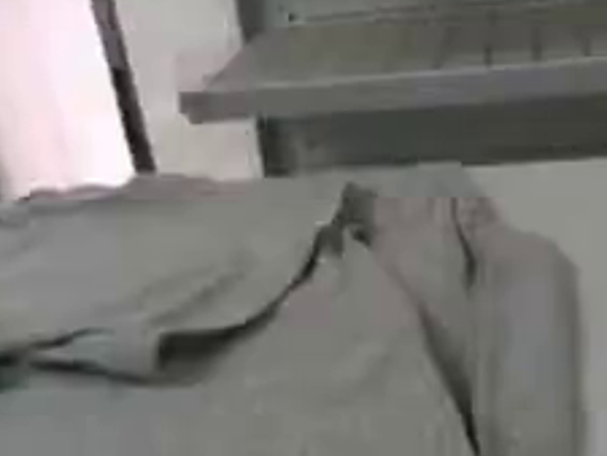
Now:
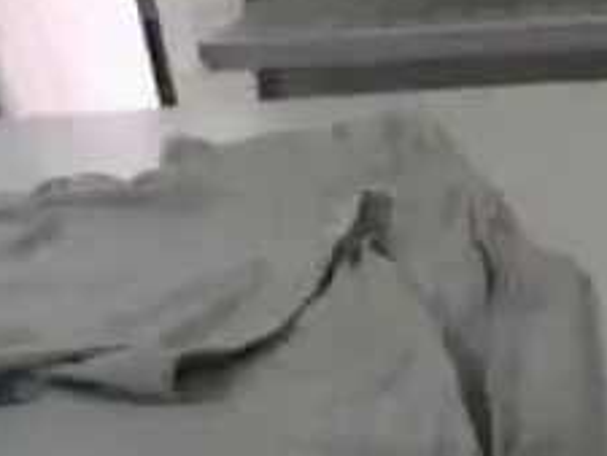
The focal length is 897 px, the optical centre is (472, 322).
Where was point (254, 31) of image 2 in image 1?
[244, 76]
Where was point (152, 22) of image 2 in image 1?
[122, 74]
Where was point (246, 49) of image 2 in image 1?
[234, 98]
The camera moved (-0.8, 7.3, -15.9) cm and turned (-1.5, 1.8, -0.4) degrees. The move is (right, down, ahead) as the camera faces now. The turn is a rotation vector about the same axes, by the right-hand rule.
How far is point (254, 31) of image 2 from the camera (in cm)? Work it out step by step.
In image 1: (244, 76)
Lens distortion: small
Without the rotation = (244, 76) rotated by (1.5, -1.8, 0.4) degrees = (214, 47)
Shift in x = 214 - 254 = -40 px
Pixels from centre = 214 - 472 = -258 px
Depth = (focal length * move right - pixels from centre * move ahead) / shift = (897 * (-0.8) - (-258) * (-15.9)) / (-40) = (-717.6 - 4102.2) / (-40) = -4819.8 / (-40) = 120.5 cm
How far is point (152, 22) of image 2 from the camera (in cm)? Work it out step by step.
In image 1: (122, 74)
Lens distortion: small
Without the rotation = (122, 74) rotated by (1.5, -1.8, 0.4) degrees = (88, 43)
Shift in x = 88 - 152 = -64 px
Pixels from centre = 88 - 472 = -384 px
Depth = (focal length * move right - pixels from centre * move ahead) / shift = (897 * (-0.8) - (-384) * (-15.9)) / (-64) = (-717.6 - 6105.6) / (-64) = -6823.2 / (-64) = 106.6 cm
